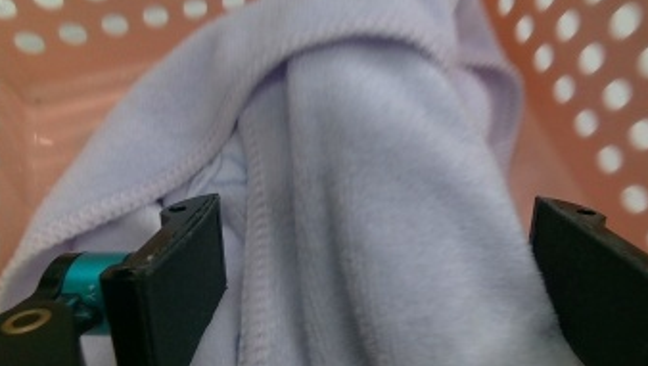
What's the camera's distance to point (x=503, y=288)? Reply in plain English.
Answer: It's 9.0 centimetres away.
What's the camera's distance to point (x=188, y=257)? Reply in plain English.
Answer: It's 8.2 centimetres away.
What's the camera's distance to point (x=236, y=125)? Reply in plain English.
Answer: It's 15.3 centimetres away.
